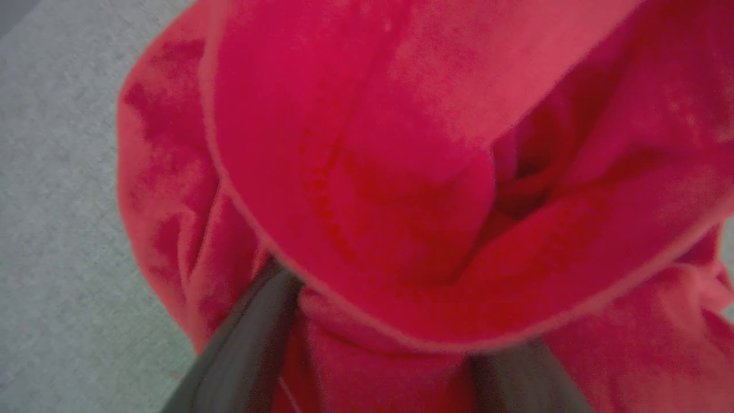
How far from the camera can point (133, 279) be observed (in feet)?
0.311

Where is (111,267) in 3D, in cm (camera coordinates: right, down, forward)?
(-9.0, 2.5, 9.6)

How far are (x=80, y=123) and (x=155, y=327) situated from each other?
82 millimetres

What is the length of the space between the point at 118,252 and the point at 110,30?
86 millimetres

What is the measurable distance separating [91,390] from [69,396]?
1.0 centimetres

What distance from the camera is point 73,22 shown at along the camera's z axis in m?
0.107

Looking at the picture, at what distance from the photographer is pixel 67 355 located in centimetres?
9.4

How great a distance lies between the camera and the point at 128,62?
10.1 centimetres

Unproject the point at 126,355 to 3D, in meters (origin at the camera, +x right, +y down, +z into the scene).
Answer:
(-0.084, 0.056, 0.093)

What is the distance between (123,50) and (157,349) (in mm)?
111

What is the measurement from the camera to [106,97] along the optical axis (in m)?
0.101

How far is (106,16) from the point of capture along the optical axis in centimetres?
10.5

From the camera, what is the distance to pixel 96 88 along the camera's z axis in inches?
4.01

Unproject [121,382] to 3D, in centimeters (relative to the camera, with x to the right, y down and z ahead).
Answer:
(-8.6, 6.6, 9.3)

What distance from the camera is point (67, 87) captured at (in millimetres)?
103

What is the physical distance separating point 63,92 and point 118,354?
102 mm

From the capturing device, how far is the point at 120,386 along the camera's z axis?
0.093m

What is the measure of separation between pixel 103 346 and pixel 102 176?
6.1 cm
